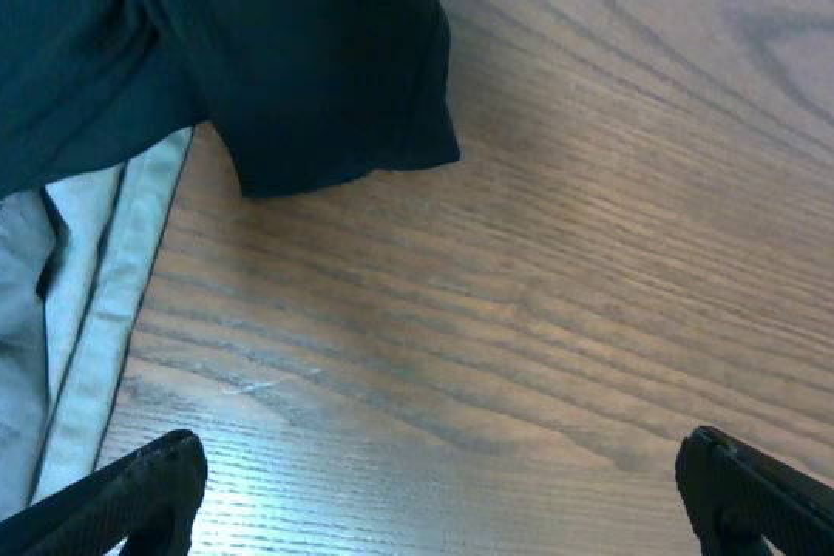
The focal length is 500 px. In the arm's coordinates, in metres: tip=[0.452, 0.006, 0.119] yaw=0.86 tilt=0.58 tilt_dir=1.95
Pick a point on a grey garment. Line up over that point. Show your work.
Grey garment: pixel (53, 309)
Where the gripper would land: (355, 368)
Error right in the image ≈ -0.107 m
Error up in the image ≈ 0.025 m
Image right, in the arm's axes = (cos(yaw), sin(yaw)) = (cos(0.86), sin(0.86)) = (0.652, 0.758)
Image up, in the arm's axes = (-sin(yaw), cos(yaw)) = (-0.758, 0.652)
Move = error right × image right + error up × image up = -0.107 × (0.652, 0.758) + 0.025 × (-0.758, 0.652) = (-0.089, -0.065) m
New position = tip + move = (0.452, 0.006) + (-0.089, -0.065) = (0.363, -0.059) m
Distance to move = √((-0.089)² + (-0.065)²) = 0.110 m
Lined up before the move (within 0.02 m)? 0.110 ≥ 0.02, so no
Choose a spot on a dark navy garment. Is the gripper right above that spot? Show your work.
Dark navy garment: pixel (255, 77)
Where the gripper would land: (355, 368)
Error right in the image ≈ -0.042 m
Error up in the image ≈ 0.109 m
Image right, in the arm's axes = (cos(yaw), sin(yaw)) = (cos(0.86), sin(0.86)) = (0.652, 0.758)
Image up, in the arm's axes = (-sin(yaw), cos(yaw)) = (-0.758, 0.652)
Move = error right × image right + error up × image up = -0.042 × (0.652, 0.758) + 0.109 × (-0.758, 0.652) = (-0.110, 0.039) m
New position = tip + move = (0.452, 0.006) + (-0.110, 0.039) = (0.342, 0.045) m
Distance to move = √((-0.110)² + 0.039²) = 0.117 m
Lined up (within 0.02 m)? 0.117 ≥ 0.02, so no
